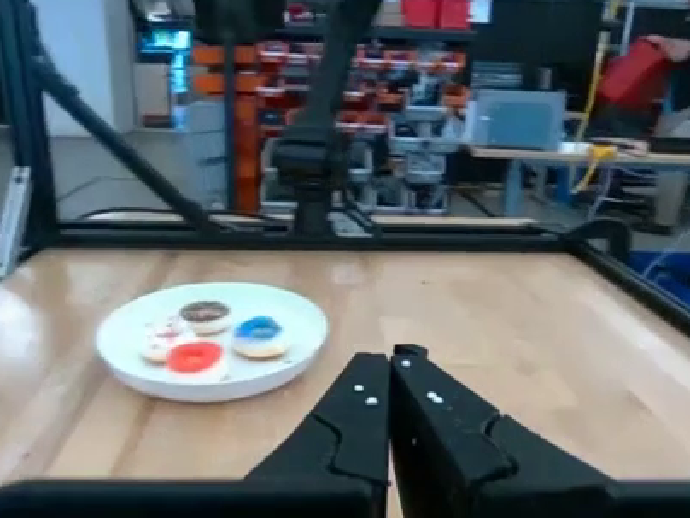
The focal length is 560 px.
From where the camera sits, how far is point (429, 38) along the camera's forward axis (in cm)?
241.0

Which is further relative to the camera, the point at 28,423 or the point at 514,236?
the point at 514,236

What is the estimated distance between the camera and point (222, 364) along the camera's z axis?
0.426 m

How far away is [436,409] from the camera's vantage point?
0.077m

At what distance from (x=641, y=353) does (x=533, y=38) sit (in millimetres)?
3017

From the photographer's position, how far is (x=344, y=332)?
0.517 meters

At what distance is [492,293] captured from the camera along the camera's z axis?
621 mm

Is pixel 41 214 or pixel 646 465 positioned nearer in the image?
pixel 646 465

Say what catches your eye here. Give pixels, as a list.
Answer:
- person (687, 38)

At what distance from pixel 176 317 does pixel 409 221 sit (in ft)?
1.454

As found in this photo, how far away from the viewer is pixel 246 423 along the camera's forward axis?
38.1 centimetres

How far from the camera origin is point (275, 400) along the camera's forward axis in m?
0.409

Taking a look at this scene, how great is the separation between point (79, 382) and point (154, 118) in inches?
173.36

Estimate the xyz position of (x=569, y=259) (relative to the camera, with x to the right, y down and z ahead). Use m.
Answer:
(0.302, 0.000, 0.750)

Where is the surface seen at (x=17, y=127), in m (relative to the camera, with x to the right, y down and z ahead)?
(-0.399, -0.160, 0.663)

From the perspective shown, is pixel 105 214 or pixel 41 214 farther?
pixel 105 214

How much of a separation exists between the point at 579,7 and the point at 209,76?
2.049m

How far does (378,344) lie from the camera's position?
0.497 metres
